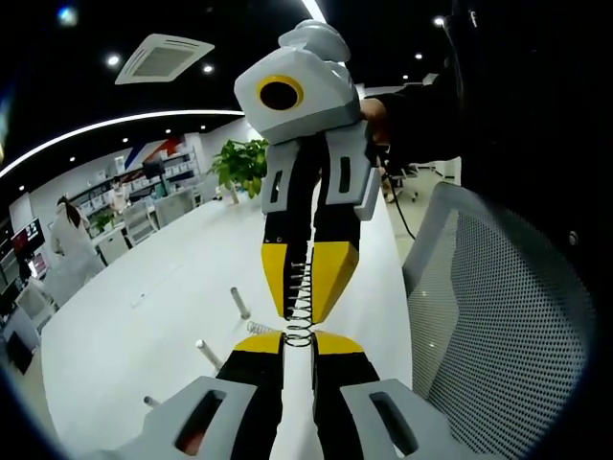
Measure how far the point at (442, 307) and the point at (291, 357) are from each other. Answer in inches.
8.0 inches.

Measure how far the point at (329, 149) and the point at (341, 139) are from each other. Answer in inches.
0.4 inches.

Measure how far the point at (288, 275) and the point at (153, 185) are from each other. Answer in inches.
223.5 inches.

What's the depth of the point at (288, 275) in this frame (inches)?
4.8 inches.

Is the point at (329, 149) more remote from the camera than the point at (153, 185)? True or false?
False.

